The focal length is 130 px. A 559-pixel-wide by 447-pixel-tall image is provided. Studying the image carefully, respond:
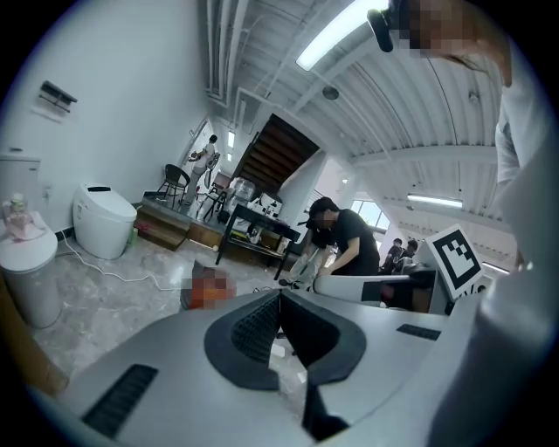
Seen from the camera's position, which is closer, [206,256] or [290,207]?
[206,256]

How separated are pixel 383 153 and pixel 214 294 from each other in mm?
3102

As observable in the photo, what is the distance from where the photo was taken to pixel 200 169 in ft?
8.579

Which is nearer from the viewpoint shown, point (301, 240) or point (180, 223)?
point (180, 223)

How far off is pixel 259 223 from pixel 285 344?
4.380 ft

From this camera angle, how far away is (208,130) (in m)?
2.825

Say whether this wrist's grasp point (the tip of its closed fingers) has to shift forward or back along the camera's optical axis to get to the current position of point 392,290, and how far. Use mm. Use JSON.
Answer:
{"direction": "back", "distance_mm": 20}

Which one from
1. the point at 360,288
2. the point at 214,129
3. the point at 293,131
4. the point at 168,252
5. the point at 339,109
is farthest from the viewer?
the point at 214,129

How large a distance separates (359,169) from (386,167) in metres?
0.631

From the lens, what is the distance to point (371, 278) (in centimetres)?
10.1

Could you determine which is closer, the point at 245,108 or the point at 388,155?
the point at 388,155

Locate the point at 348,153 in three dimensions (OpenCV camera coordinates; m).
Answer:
(1.520, -1.575, 2.472)

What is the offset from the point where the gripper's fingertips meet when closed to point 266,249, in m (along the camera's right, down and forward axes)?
(-0.191, 0.333, 1.986)

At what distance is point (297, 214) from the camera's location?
2680 mm

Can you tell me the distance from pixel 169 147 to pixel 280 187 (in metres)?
3.084

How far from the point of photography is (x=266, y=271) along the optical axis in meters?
2.139

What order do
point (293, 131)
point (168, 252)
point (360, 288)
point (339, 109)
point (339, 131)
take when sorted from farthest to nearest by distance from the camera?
point (293, 131)
point (339, 131)
point (339, 109)
point (168, 252)
point (360, 288)

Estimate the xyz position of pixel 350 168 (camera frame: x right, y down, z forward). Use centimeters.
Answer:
(164.5, -128.4, 264.8)

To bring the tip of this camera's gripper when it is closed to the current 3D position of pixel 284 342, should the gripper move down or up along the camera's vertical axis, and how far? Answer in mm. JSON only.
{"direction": "down", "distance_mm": 925}

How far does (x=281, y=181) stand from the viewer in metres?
3.732

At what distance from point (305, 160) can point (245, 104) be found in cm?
182.5

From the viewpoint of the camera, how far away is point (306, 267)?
195.7cm

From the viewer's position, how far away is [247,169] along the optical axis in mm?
3535

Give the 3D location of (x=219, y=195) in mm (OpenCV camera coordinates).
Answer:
(-1115, -560, 2365)

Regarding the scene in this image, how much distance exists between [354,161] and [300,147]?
126.2cm

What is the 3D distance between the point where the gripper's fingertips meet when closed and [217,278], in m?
0.720

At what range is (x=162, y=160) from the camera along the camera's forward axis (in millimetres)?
1734
